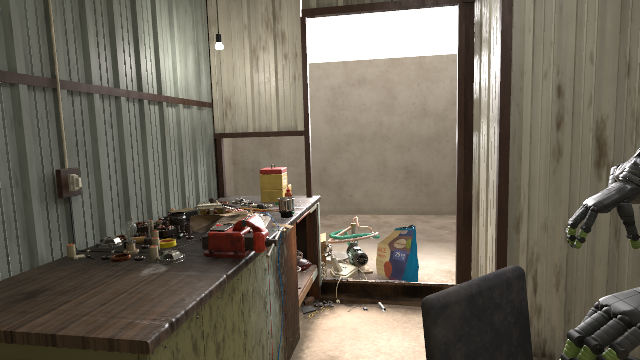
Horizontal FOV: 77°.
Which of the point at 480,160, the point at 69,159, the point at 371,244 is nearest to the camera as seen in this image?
the point at 69,159

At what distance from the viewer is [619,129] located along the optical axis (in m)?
1.98

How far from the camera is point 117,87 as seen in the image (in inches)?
80.74

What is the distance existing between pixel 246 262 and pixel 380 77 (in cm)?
435.4

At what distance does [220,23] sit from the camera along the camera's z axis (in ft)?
9.79

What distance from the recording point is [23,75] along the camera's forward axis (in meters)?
1.52

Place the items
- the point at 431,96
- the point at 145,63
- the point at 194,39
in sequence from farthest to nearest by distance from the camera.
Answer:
the point at 431,96
the point at 194,39
the point at 145,63

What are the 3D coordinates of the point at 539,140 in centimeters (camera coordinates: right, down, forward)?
(111.3, -20.0, 205.4)

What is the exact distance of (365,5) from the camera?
2.78m

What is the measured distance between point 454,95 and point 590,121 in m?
3.41

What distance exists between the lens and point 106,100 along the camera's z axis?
199.2 centimetres

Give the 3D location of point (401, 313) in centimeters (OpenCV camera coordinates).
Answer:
(55.5, 90.9, 275.7)

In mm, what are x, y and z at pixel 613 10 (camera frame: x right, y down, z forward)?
(1382, -798, 1908)

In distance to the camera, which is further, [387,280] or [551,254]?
[387,280]

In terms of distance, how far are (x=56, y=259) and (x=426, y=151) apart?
15.004 ft

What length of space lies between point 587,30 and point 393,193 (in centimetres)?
374.6

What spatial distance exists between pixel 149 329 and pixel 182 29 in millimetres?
2239

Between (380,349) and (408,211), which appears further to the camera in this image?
(408,211)

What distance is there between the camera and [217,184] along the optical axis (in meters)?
3.20

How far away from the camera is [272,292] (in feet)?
6.34

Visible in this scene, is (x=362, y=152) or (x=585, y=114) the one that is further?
(x=362, y=152)

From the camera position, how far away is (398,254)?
3.14 m

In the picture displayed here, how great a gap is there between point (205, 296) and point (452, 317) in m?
0.72
